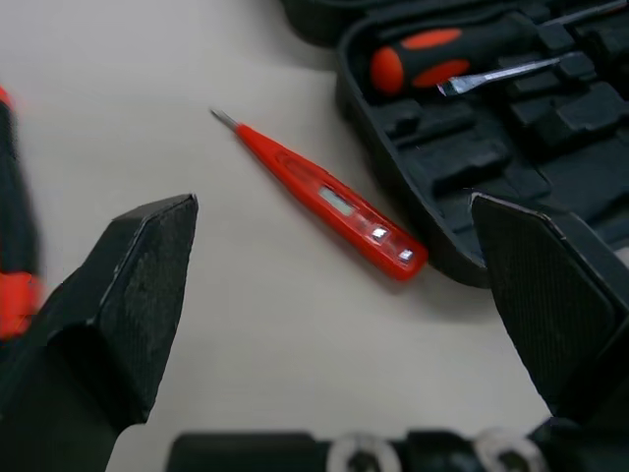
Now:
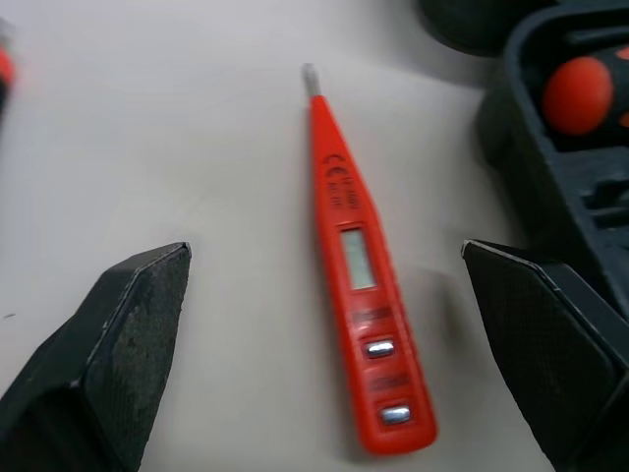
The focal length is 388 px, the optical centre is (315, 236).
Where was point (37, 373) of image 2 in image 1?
on the gripper
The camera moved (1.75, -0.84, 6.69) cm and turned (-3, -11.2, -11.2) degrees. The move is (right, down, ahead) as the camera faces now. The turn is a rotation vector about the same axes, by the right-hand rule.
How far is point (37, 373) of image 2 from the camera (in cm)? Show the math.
Match in image 1: it moves with the camera, so can't triangulate
Estimated depth: about 5.5 cm
